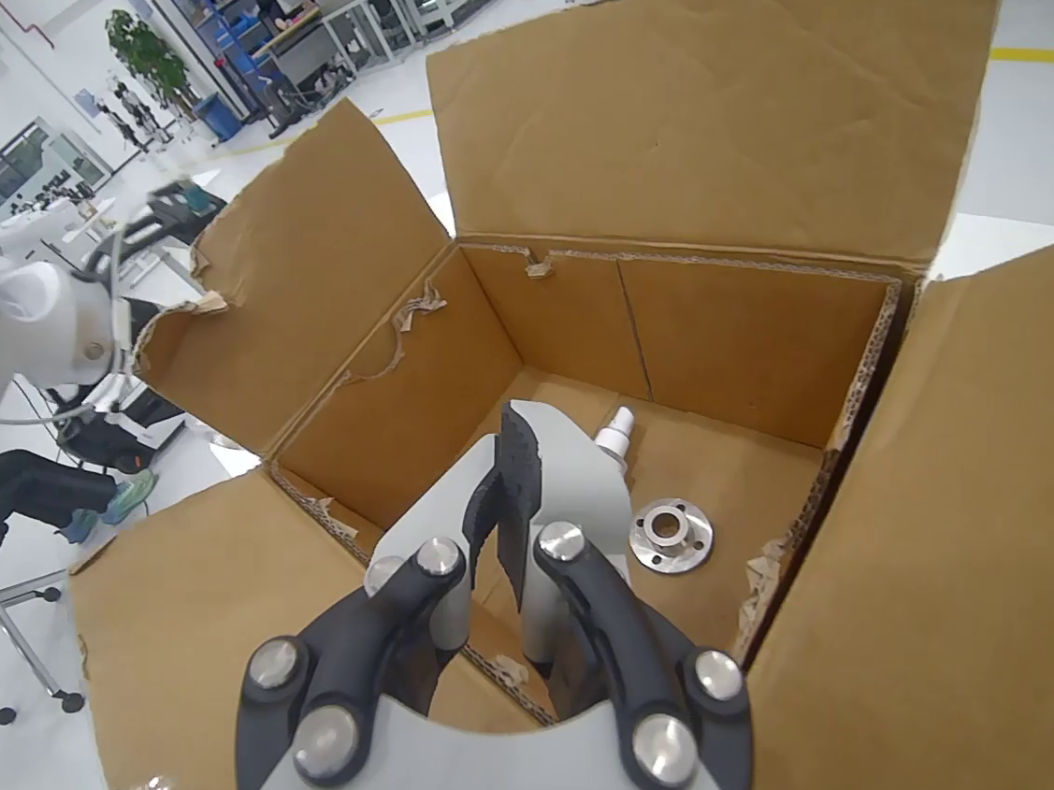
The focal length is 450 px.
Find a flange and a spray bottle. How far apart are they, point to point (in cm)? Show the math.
Flange: at (671, 535), depth ≈ 32.2 cm
Spray bottle: at (616, 425), depth ≈ 36.2 cm
Difference in the image plane ≈ 8.6 cm
Depth difference = 36.2 - 32.2 = 4.0 cm
Total distance = sqrt(difference in the image plane^2 + depth difference^2) = sqrt(8.6^2 + 4.0^2) = 9.5 cm
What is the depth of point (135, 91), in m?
4.98
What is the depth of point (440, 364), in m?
0.39
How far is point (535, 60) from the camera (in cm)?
24.9
